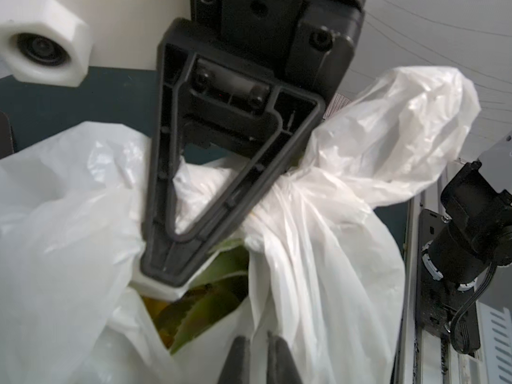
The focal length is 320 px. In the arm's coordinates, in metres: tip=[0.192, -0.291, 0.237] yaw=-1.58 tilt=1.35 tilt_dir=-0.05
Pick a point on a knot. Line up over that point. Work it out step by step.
Knot: pixel (277, 199)
Spot straight below the gripper: below the image
Error right in the image ≈ 0.001 m
Error up in the image ≈ 0.037 m
Image right, in the arm's axes = (cos(yaw), sin(yaw)) = (cos(-1.58), sin(-1.58)) = (-0.009, -1.000)
Image up, in the arm's axes = (-sin(yaw), cos(yaw)) = (1.000, -0.009)
Move = error right · image right + error up · image up = 0.001 · (-0.009, -1.000) + 0.037 · (1.000, -0.009) = (0.037, -0.001) m
Goal = tip + move = (0.192, -0.291) + (0.037, -0.001) = (0.229, -0.292) m
Length of the move = √(0.037² + (-0.001)²) = 0.037 m
Lined up already (within 0.02 m)? 0.037 ≥ 0.02, so no
